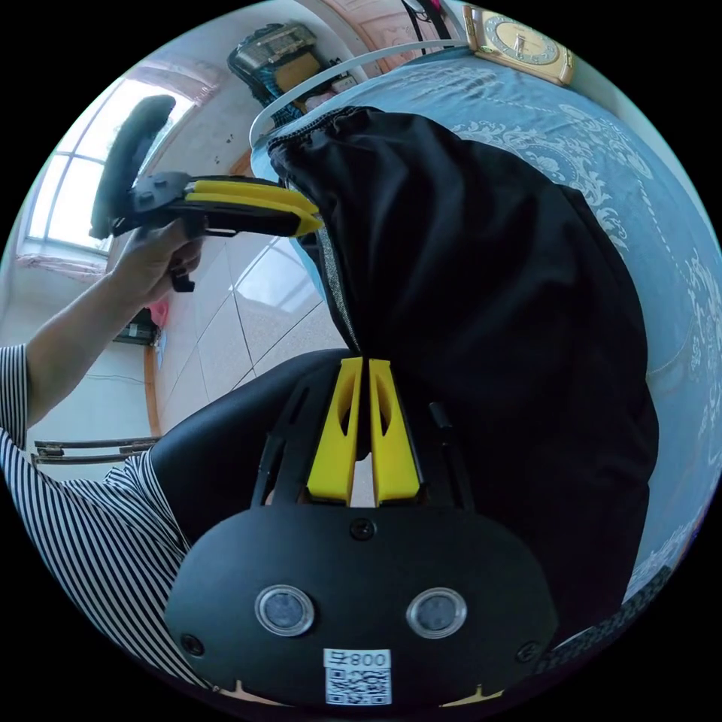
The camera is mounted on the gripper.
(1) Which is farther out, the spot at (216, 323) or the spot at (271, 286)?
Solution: the spot at (216, 323)
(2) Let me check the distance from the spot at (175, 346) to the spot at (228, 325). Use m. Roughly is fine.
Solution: around 1.5 meters
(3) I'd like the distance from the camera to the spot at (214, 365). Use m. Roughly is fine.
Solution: around 1.6 meters
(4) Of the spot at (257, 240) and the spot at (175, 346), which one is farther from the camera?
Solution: the spot at (175, 346)
